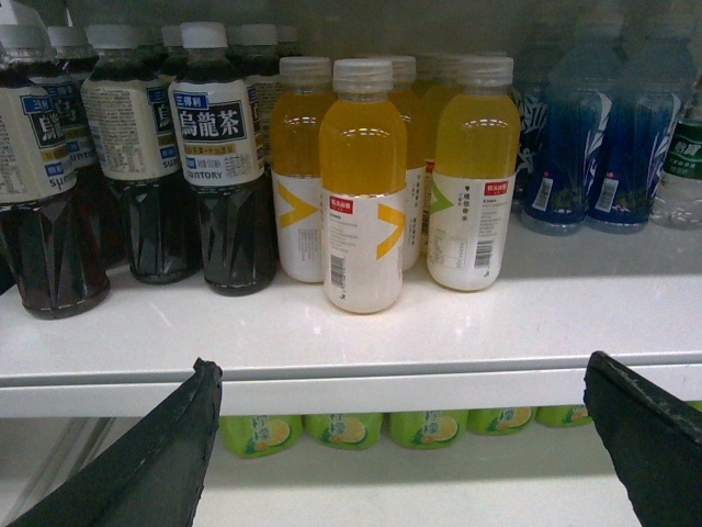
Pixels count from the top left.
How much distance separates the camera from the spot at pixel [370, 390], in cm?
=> ~29.9cm.
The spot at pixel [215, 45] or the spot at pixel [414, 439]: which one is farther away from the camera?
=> The spot at pixel [414, 439].
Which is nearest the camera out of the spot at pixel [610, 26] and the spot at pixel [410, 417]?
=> The spot at pixel [610, 26].
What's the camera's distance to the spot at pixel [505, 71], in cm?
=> ~30.9cm.
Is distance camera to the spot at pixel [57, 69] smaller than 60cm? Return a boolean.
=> True
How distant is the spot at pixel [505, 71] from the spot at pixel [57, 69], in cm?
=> ~34.8cm.
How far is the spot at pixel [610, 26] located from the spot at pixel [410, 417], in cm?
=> ~45.1cm.
